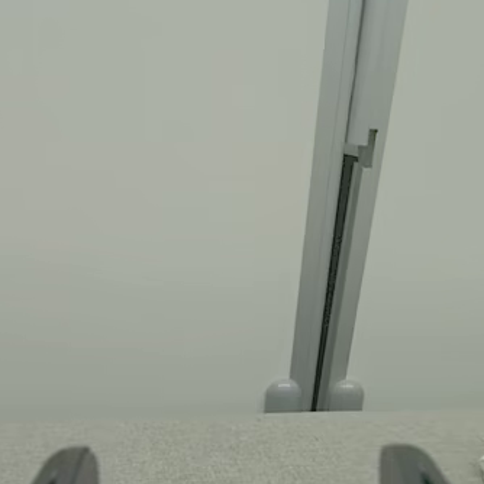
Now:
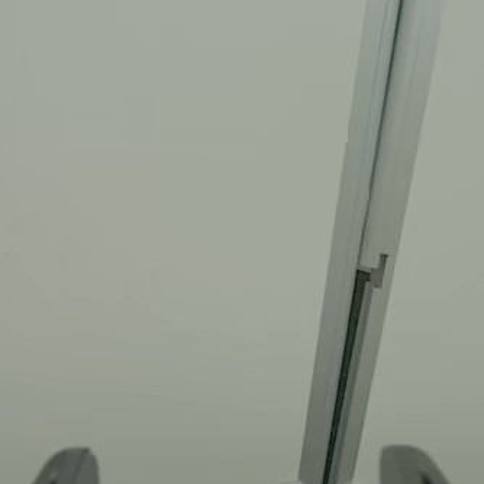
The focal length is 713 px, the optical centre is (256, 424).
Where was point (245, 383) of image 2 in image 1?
[230, 277]
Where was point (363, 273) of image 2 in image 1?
[350, 156]
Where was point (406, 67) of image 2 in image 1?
out of view
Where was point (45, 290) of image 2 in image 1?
[9, 184]
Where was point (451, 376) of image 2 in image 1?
[446, 260]
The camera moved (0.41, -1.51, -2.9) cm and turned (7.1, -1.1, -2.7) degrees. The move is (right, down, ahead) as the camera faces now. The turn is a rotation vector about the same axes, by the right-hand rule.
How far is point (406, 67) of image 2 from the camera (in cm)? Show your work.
In image 1: out of view, so can't triangulate
Depth ≈ 66.8 cm
